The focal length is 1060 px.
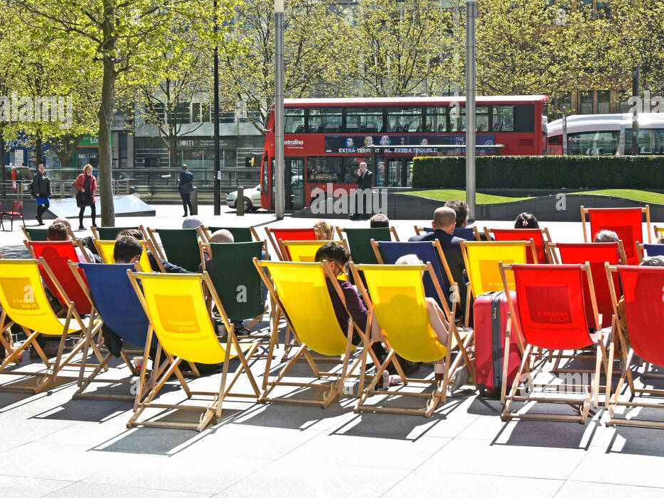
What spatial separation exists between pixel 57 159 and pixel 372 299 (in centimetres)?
7155

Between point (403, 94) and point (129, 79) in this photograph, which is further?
point (403, 94)

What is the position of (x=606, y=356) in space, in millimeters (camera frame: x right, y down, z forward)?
(1961, 769, 7581)

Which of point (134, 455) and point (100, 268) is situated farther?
point (100, 268)

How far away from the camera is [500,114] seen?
34.9 m

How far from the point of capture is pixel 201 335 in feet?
23.8

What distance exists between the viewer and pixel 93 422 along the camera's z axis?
718cm

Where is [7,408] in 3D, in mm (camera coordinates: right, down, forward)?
(-2328, 1142, 7678)

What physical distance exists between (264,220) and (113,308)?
78.5 ft

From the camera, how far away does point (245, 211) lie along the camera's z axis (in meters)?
38.4

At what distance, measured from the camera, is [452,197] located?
30.6 metres

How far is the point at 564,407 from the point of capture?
732cm

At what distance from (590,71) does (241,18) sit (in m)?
20.1

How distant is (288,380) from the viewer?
8.45 metres

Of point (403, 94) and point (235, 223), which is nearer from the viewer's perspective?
point (235, 223)

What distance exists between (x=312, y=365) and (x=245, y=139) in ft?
214

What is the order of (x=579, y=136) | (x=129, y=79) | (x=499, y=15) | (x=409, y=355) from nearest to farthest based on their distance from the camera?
1. (x=409, y=355)
2. (x=129, y=79)
3. (x=579, y=136)
4. (x=499, y=15)

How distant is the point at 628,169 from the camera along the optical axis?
1274 inches

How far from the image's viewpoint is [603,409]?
719cm

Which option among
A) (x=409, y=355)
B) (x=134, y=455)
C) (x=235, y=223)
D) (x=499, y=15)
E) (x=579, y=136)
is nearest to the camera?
(x=134, y=455)

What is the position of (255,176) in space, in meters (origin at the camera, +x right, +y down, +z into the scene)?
(-3.95, -3.70, 54.62)

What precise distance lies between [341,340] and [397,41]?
50895mm

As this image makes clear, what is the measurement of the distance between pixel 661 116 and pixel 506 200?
1304cm
